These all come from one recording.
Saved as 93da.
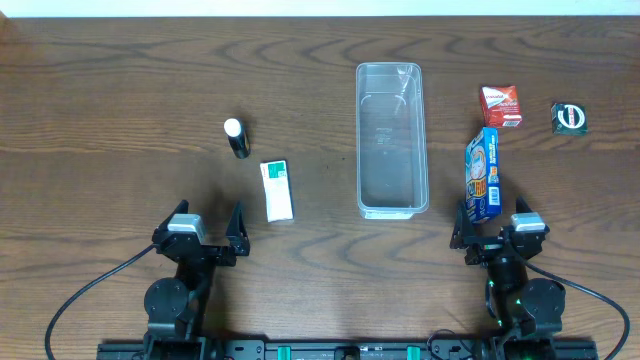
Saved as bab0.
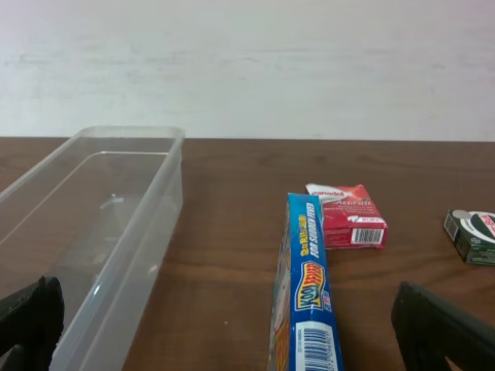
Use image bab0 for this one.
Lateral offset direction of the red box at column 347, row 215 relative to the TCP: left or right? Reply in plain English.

Right for the red box at column 347, row 215.

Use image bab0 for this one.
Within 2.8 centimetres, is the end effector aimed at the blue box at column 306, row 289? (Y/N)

N

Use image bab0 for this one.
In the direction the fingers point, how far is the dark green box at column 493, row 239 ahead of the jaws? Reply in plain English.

The dark green box at column 493, row 239: 20.2 centimetres.

